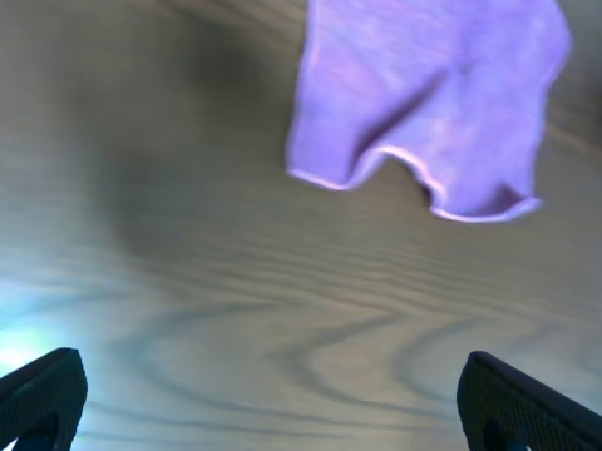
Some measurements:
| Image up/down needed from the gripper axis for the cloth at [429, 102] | up |
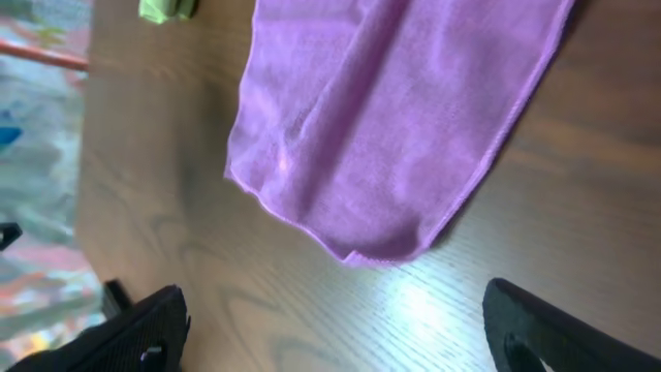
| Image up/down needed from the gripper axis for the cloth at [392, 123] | up |
